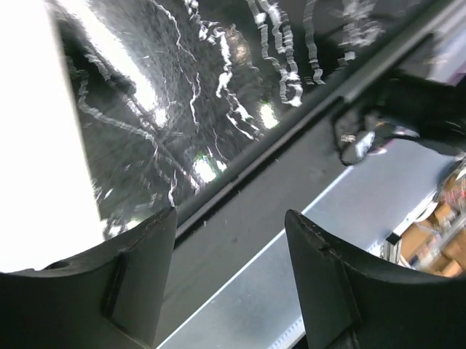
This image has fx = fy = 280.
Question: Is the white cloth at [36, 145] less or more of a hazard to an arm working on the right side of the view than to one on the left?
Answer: Less.

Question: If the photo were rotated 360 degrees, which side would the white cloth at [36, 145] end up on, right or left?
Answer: Left.

